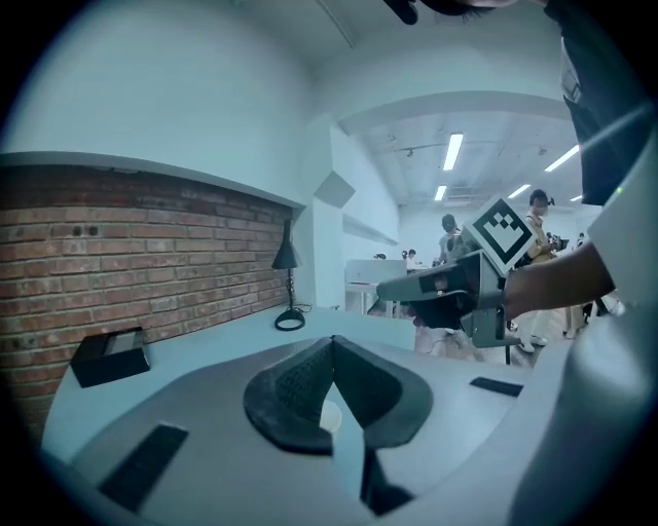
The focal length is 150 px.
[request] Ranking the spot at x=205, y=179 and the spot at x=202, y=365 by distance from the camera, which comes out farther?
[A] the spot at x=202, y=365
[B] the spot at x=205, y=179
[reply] B
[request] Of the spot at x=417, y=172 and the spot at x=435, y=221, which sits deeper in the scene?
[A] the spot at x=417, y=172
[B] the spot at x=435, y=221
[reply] B
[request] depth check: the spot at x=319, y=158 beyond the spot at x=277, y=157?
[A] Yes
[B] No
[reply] A
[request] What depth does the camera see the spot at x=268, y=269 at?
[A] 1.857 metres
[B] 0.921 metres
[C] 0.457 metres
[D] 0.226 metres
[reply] B
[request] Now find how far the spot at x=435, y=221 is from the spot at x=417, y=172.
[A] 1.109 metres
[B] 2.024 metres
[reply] B
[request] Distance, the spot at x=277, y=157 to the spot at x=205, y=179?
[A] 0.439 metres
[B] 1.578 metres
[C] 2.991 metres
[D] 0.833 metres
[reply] A
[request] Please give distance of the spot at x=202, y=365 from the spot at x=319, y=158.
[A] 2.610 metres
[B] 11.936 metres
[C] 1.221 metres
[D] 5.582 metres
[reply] C
